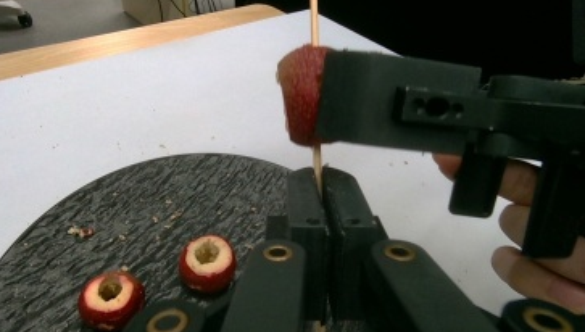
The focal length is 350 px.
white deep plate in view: no
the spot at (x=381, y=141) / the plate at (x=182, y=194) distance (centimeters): 16.8
